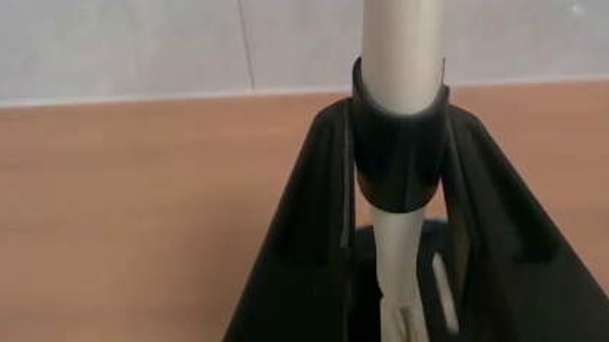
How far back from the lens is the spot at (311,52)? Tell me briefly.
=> About 663 mm from the camera.
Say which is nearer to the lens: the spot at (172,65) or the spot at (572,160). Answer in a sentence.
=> The closer one is the spot at (572,160).
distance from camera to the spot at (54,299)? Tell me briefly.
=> Maybe 440 mm.
